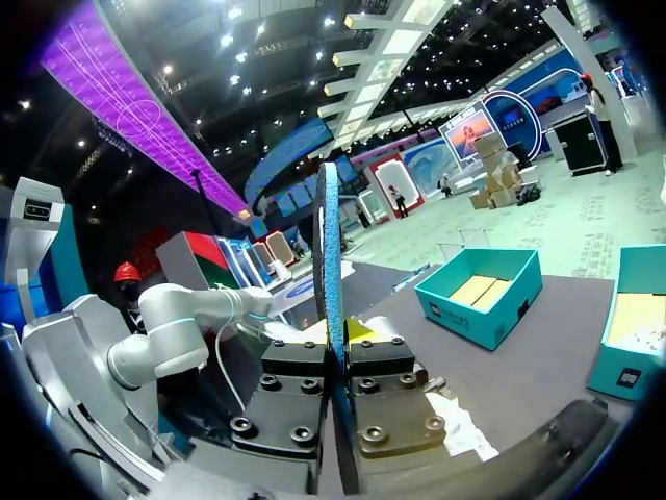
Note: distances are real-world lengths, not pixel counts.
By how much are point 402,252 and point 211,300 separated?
14.476 feet

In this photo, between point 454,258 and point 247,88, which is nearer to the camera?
point 454,258

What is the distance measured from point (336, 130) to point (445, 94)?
5.246 m

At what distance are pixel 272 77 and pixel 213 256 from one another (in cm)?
557.6

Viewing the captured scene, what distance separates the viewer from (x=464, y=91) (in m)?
6.844

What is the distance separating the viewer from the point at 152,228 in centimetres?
540.3

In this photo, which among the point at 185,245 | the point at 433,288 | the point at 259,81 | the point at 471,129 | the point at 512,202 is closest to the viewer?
the point at 433,288

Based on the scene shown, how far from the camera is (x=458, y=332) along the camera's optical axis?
1.880 ft

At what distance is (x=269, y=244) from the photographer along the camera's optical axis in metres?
7.882

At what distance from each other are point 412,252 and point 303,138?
5899 mm

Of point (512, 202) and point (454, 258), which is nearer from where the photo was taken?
point (454, 258)

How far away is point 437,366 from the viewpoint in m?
0.505

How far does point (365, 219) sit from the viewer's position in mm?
8486

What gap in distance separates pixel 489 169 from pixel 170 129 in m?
8.106

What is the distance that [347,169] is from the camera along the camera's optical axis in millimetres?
8476

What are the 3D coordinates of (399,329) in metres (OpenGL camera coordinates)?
(0.242, -0.356, -0.801)

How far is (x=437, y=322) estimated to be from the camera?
69.3 centimetres

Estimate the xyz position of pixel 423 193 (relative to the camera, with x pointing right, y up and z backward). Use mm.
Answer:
(3368, 1843, -8186)

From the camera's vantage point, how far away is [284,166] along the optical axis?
7742 millimetres

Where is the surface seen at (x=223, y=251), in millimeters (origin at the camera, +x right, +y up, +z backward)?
(-3716, -382, -6483)

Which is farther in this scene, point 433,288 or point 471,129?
point 471,129

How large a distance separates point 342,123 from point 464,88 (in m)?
5.818

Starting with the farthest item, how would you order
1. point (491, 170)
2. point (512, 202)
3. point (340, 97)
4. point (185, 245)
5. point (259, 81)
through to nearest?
point (340, 97) → point (259, 81) → point (185, 245) → point (491, 170) → point (512, 202)
